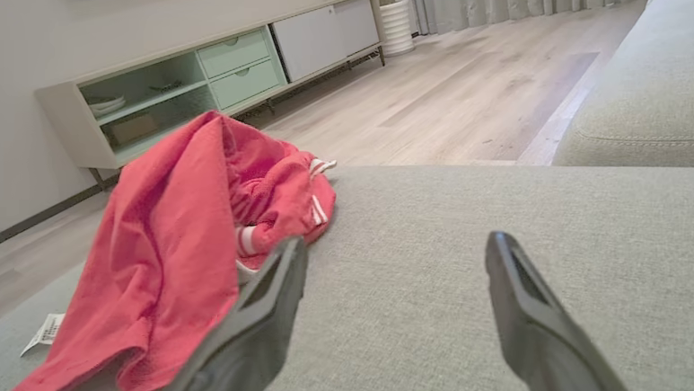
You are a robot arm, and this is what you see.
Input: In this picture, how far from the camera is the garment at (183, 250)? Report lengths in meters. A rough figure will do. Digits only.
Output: 0.3
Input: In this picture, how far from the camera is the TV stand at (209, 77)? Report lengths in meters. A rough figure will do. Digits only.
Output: 2.1
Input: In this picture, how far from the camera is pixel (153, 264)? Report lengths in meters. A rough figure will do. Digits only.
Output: 0.3
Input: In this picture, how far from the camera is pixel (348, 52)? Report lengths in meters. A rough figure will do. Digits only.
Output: 2.8
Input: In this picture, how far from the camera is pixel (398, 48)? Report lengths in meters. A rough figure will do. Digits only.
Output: 3.3
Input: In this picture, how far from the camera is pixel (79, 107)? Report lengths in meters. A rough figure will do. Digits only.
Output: 1.8
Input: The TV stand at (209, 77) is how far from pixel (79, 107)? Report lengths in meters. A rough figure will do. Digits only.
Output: 0.6
